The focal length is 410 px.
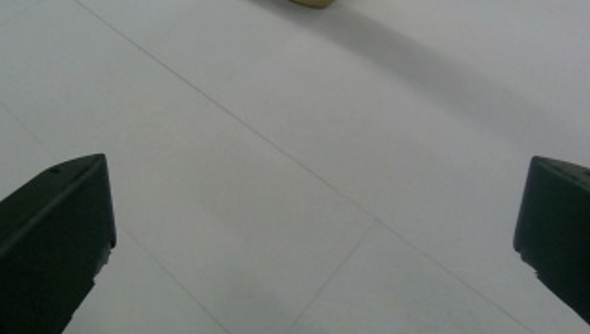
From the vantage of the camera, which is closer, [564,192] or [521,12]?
[564,192]

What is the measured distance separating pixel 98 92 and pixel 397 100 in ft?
0.640

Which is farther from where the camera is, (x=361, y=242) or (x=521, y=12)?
(x=521, y=12)

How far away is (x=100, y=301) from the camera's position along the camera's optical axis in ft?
0.652

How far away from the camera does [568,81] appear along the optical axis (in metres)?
0.270

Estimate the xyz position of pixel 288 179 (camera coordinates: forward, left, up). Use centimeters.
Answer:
(23.2, 0.4, -0.7)

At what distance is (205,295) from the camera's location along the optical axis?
0.201 metres

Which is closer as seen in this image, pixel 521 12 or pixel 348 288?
pixel 348 288

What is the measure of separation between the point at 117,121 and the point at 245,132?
82 millimetres

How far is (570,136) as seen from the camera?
25.0 cm

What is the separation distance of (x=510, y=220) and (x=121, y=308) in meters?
0.205

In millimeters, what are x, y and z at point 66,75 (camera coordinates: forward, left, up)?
(269, 157, 63)

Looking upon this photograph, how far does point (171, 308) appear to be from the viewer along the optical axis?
0.650ft

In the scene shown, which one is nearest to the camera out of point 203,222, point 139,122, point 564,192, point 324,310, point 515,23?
point 564,192

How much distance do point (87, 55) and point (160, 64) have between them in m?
0.056

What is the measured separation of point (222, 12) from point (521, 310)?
0.868 feet

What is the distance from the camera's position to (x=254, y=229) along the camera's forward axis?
0.218 meters

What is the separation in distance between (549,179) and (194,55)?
0.794 ft

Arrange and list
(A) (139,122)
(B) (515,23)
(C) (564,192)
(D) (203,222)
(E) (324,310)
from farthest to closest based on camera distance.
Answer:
(B) (515,23)
(A) (139,122)
(D) (203,222)
(E) (324,310)
(C) (564,192)

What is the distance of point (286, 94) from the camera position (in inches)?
10.30

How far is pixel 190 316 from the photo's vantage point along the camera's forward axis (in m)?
0.196

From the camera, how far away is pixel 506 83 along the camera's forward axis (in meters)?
0.269

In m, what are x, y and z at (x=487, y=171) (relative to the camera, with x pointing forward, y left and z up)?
(0.237, -0.109, -0.002)
